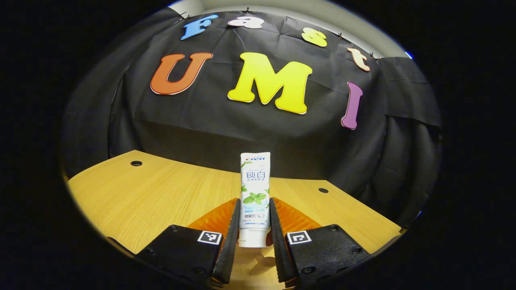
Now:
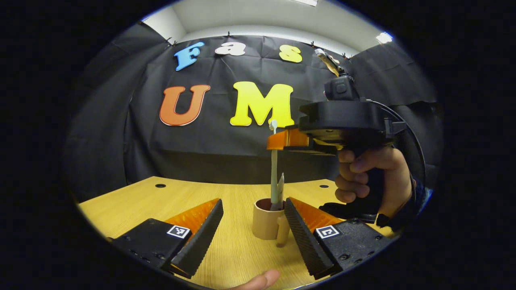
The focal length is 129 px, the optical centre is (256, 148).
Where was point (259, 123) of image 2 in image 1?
[264, 101]
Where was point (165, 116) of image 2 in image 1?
[155, 83]
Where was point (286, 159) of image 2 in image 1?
[286, 150]
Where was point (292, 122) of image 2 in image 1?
[305, 108]
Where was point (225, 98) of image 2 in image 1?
[227, 68]
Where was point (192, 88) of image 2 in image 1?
[192, 55]
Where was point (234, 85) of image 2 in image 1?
[242, 55]
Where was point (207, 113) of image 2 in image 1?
[202, 83]
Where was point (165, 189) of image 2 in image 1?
[141, 168]
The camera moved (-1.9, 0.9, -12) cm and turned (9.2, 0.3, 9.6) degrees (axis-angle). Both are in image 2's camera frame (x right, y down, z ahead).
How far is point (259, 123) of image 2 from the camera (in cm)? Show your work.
Same point in image 1: (264, 101)
Lens distortion: too large to triangulate
Estimated depth ≈ 63.3 cm
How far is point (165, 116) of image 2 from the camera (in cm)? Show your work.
Same point in image 1: (155, 83)
Lens distortion: too large to triangulate
Estimated depth ≈ 55.2 cm
